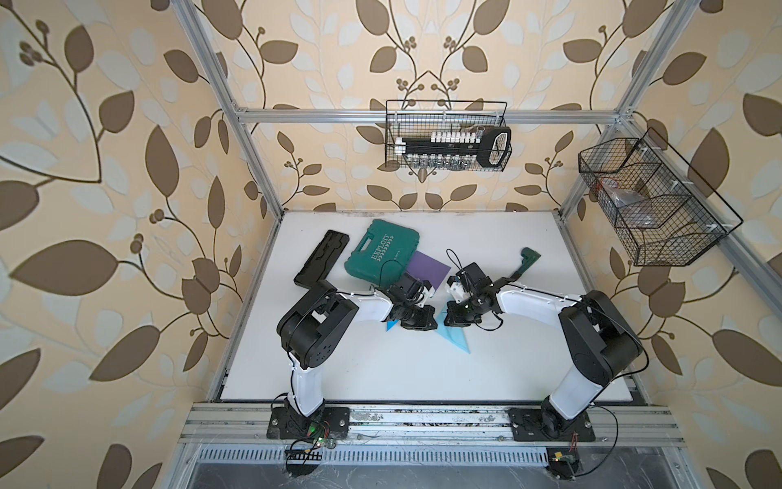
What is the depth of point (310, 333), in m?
0.504
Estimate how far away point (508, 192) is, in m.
1.189
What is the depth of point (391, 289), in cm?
78.4
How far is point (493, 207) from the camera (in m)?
1.248
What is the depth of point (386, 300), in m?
0.680
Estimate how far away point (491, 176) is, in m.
1.138
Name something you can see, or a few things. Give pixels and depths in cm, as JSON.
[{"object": "black socket set holder", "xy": [488, 146], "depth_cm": 85.6}, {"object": "green plastic tool case", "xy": [383, 255], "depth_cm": 103.6}, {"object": "black foam tool tray", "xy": [316, 269], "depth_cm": 103.6}]
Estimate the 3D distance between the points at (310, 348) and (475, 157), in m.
0.686
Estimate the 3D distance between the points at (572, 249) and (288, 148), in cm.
110.8
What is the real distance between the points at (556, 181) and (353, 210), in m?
0.808
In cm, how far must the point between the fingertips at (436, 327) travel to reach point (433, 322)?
2.5
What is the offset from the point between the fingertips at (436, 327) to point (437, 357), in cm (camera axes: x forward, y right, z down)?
-1.1, 0.1, 8.6
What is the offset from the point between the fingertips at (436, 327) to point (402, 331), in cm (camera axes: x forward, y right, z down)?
-3.5, -10.4, 0.1
